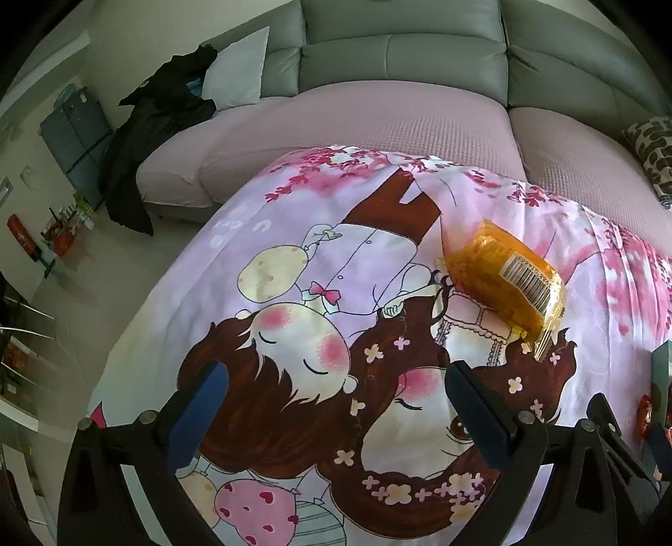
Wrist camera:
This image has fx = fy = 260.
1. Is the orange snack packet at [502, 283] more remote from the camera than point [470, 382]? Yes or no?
Yes.
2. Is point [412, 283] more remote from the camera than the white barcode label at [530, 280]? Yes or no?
Yes.
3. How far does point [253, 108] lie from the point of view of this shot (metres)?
0.734 metres.
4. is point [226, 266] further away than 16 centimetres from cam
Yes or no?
Yes.
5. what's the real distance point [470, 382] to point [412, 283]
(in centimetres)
12.0 centimetres.
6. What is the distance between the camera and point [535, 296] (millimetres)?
132 millimetres.
